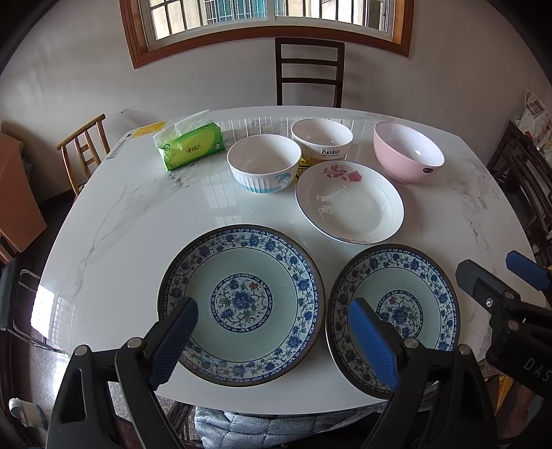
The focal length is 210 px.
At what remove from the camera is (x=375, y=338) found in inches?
3.05

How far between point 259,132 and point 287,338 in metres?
0.45

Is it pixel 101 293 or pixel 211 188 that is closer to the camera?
pixel 101 293

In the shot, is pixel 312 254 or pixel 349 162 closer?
pixel 312 254

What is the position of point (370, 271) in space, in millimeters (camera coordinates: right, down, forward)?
(126, 43, 249)

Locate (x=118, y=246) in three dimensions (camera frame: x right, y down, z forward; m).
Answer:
(-0.270, 0.014, 0.301)

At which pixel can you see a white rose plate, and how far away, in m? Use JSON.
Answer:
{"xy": [349, 204], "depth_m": 0.324}

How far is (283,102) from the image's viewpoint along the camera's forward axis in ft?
3.34

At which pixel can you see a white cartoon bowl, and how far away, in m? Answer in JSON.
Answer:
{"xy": [264, 166], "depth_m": 0.364}

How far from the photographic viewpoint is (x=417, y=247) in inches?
10.80

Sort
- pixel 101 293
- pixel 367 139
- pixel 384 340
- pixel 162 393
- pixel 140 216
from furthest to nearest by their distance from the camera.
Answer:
pixel 367 139 → pixel 140 216 → pixel 101 293 → pixel 162 393 → pixel 384 340

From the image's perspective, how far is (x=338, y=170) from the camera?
0.35 m

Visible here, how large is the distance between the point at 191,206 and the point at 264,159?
0.495ft

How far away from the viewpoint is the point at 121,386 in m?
0.04

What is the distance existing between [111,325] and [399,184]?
55.7 centimetres

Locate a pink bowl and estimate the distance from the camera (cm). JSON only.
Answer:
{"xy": [406, 152], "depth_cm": 35.3}

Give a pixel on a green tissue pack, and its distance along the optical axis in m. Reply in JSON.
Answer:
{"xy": [188, 145], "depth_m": 0.372}

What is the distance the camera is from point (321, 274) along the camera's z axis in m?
0.26

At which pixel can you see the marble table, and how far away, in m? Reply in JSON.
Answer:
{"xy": [138, 224], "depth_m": 0.325}

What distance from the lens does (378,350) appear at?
7.3cm

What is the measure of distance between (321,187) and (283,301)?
0.20 meters

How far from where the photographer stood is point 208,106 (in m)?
1.00
